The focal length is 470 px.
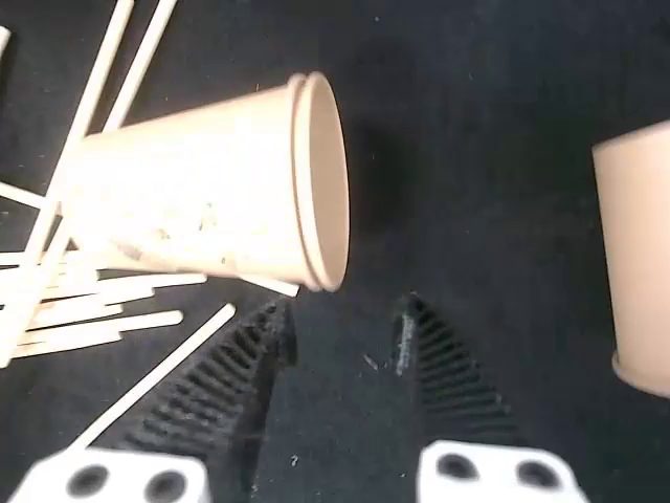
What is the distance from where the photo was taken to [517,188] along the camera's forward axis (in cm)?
20.3

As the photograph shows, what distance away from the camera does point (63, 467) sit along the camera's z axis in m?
0.075

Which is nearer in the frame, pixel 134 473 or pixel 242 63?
pixel 134 473

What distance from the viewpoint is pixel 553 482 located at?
0.075 m

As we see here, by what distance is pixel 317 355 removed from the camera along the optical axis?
0.732ft

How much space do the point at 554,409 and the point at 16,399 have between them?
0.261 meters

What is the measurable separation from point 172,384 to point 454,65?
6.47 inches

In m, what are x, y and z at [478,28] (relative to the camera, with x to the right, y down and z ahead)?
(0.060, -0.088, 0.192)

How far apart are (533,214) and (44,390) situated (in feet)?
0.803

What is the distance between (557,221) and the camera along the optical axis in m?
0.205

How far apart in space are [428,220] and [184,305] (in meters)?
0.118

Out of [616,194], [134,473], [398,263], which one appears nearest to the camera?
[134,473]

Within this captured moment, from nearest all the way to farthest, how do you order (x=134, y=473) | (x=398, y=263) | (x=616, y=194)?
(x=134, y=473) → (x=616, y=194) → (x=398, y=263)

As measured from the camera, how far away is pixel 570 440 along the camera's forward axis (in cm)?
22.5

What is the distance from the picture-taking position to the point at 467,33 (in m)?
0.193

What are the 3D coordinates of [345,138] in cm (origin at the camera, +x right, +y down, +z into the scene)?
(0.7, -4.6, 20.3)

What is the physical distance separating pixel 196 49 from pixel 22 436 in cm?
20.8

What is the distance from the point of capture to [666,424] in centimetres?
22.1

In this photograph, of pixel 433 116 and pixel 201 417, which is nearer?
pixel 201 417

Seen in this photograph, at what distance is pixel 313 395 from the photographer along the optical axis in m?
0.227

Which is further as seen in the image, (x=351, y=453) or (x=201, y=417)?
(x=351, y=453)

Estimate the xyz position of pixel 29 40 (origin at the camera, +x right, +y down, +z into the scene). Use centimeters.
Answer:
(-12.9, -8.9, 20.4)

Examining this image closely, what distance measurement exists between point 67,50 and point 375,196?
0.146 m
